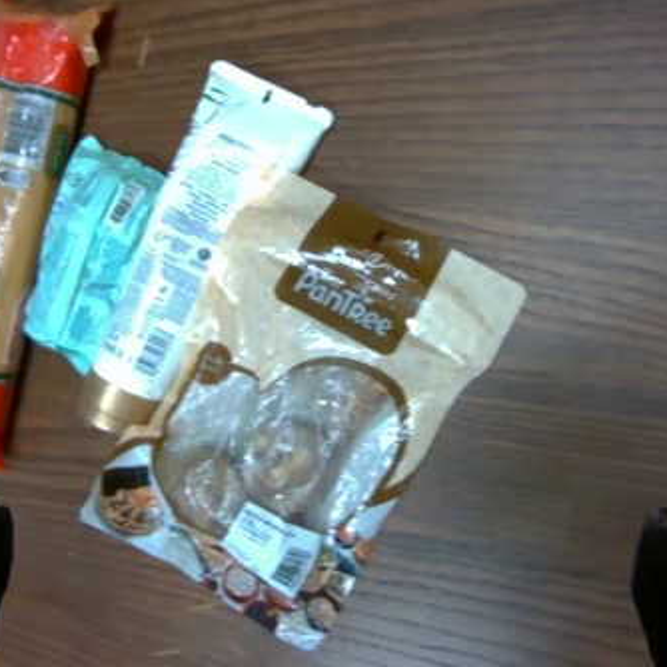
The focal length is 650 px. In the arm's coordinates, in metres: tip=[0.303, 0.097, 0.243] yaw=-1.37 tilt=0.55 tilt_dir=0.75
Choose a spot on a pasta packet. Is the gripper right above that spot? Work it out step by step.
Pasta packet: pixel (352, 318)
Where the gripper would land: (469, 387)
Offset right in the image ≈ -0.056 m
Offset up in the image ≈ 0.035 m
Image right, in the arm's axes = (cos(yaw), sin(yaw)) = (cos(-1.37), sin(-1.37)) = (0.199, -0.980)
Image up, in the arm's axes = (-sin(yaw), cos(yaw)) = (0.980, 0.199)
Move = offset right × image right + offset up × image up = -0.056 × (0.199, -0.980) + 0.035 × (0.980, 0.199) = (0.023, 0.062) m
New position = tip + move = (0.303, 0.097) + (0.023, 0.062) = (0.326, 0.159) m
Length of the move = √(0.023² + 0.062²) = 0.066 m
Lined up (within 0.02 m)? 0.066 ≥ 0.02, so no
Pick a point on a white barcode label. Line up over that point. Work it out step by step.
White barcode label: pixel (272, 546)
Where the gripper would land: (469, 387)
Offset right in the image ≈ -0.099 m
Offset up in the image ≈ -0.084 m
Image right, in the arm's axes = (cos(yaw), sin(yaw)) = (cos(-1.37), sin(-1.37)) = (0.199, -0.980)
Image up, in the arm's axes = (-sin(yaw), cos(yaw)) = (0.980, 0.199)
Move = offset right × image right + offset up × image up = -0.099 × (0.199, -0.980) + (-0.084) × (0.980, 0.199) = (-0.102, 0.080) m
New position = tip + move = (0.303, 0.097) + (-0.102, 0.080) = (0.201, 0.177) m
Length of the move = √((-0.102)² + 0.080²) = 0.130 m
Lined up before the move (within 0.02 m)? 0.130 ≥ 0.02, so no
